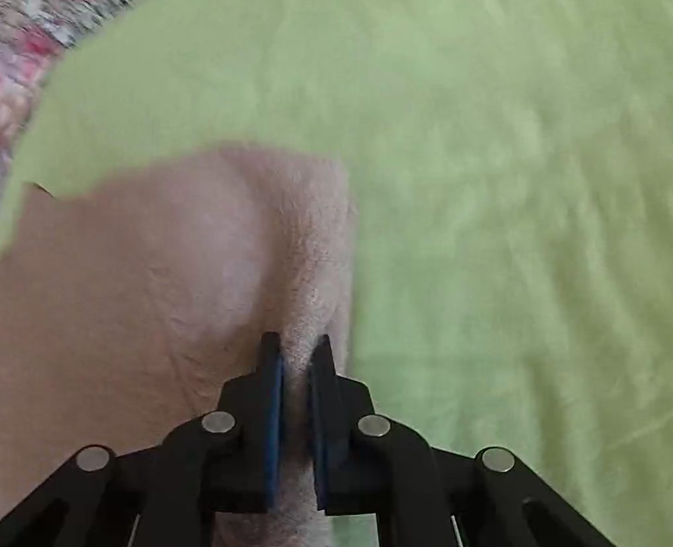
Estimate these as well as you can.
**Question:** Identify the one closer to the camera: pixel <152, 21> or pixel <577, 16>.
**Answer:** Pixel <577, 16>, it seems.

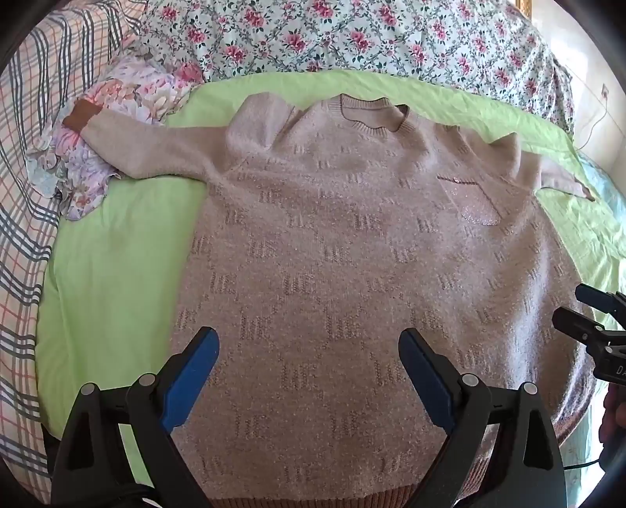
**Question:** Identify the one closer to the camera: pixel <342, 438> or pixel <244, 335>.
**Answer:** Pixel <342, 438>, it seems.

